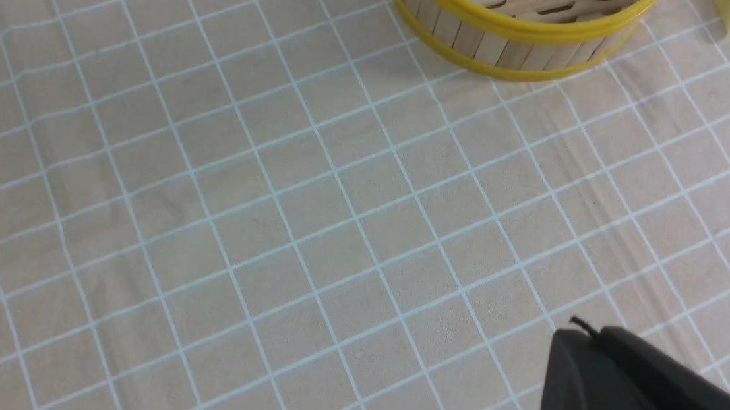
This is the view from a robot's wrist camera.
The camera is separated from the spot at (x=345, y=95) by 466 millimeters.
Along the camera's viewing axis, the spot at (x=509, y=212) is 448 millimeters out.
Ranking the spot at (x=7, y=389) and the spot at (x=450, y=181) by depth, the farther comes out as the spot at (x=450, y=181).
